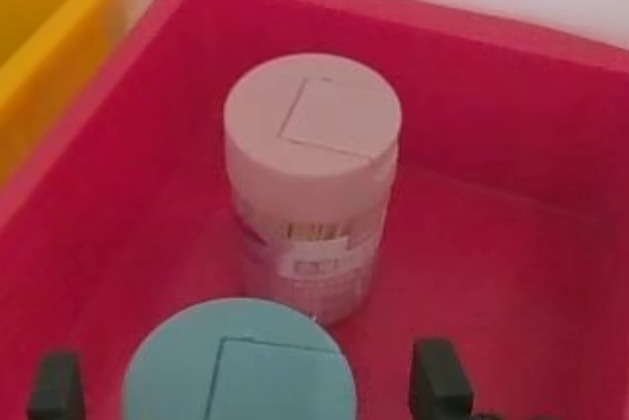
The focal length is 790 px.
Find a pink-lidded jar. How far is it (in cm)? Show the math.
Pixel: (312, 183)
Endpoints: (229, 177), (389, 196)
Apparent size = √((389 - 229)² + (196 - 177)²) = 161 px
Actual size ≈ 4.6 cm
Depth = focal length · actual size / apparent size = 790 · 4.6 / 161 = 22.6 cm
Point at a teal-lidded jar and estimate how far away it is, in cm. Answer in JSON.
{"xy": [240, 413], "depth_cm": 15.9}
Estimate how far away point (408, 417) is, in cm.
24.4
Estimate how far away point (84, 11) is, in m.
0.28
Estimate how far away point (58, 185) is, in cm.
23.3
